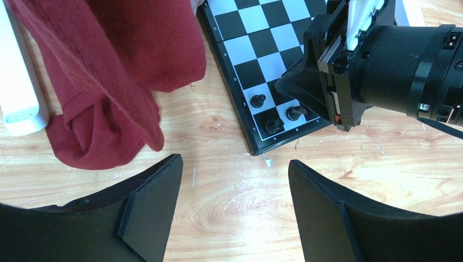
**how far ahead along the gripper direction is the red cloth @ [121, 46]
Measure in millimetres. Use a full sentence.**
The approach depth from the fingertips to the red cloth @ [121, 46] is about 41 millimetres.

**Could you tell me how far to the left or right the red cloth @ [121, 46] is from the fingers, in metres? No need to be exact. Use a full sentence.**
For the fingers to line up with the red cloth @ [121, 46], the hand should shift 0.07 metres to the left.

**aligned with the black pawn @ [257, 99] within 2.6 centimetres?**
no

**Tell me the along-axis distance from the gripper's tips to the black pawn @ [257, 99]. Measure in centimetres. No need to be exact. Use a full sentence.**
Along the tool axis, the black pawn @ [257, 99] sits beyond the tool tip by 12 centimetres.

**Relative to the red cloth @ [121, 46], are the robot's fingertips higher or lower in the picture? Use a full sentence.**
The robot's fingertips are lower in the picture.

